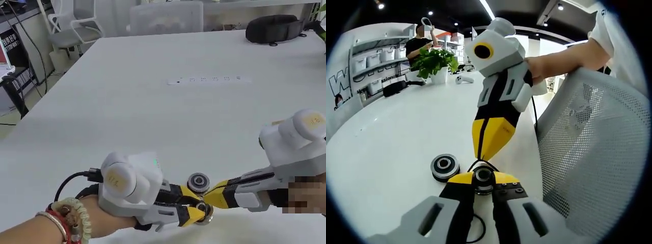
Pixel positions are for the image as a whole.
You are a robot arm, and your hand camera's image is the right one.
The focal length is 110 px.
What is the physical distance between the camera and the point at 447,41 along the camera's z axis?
2730mm

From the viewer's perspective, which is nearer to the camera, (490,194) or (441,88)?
(490,194)

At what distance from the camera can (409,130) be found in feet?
0.734

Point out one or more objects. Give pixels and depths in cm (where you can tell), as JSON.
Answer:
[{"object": "potted plant", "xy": [432, 60], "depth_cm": 57.8}, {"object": "small metal wheel", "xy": [482, 174], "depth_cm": 12.5}, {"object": "thin black rubber ring", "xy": [472, 165]}]

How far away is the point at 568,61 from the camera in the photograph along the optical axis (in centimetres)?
15.3

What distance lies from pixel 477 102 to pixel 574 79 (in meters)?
0.311

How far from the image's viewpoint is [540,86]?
0.758m

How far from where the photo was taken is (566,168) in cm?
13.2

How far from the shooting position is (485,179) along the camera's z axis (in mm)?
118

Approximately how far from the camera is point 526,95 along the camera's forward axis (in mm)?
113

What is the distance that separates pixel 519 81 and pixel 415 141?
0.224 meters

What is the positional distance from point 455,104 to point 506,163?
272 mm

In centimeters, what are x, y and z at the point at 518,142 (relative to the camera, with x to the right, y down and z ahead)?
(6.3, 3.6, 20.4)

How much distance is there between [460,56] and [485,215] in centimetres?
500.5

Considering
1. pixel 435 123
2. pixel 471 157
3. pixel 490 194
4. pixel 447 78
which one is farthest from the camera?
pixel 447 78

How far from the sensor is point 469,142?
0.202 meters

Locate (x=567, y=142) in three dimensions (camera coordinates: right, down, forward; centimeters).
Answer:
(14.6, 3.3, 15.3)

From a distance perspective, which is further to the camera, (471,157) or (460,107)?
(460,107)
